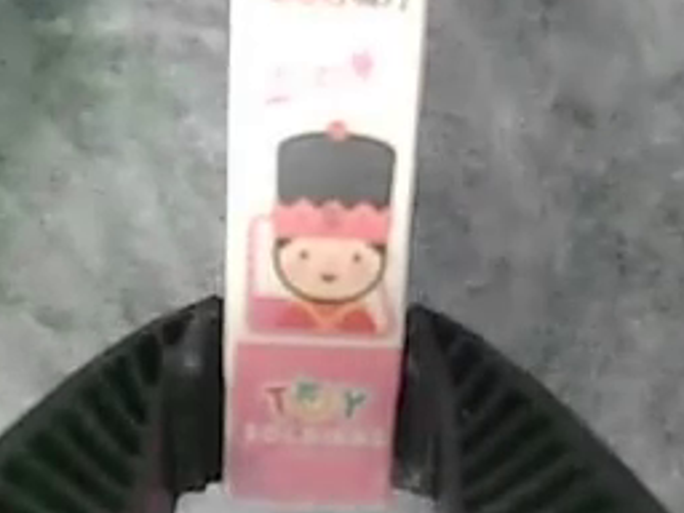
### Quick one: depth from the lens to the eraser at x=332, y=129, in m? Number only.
0.110

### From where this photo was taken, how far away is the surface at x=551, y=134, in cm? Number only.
15.0

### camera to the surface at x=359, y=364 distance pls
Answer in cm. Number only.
12.0

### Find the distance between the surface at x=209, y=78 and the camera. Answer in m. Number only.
0.149

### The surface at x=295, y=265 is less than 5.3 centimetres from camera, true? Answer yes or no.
no

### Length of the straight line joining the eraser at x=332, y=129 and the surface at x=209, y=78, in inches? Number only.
1.7

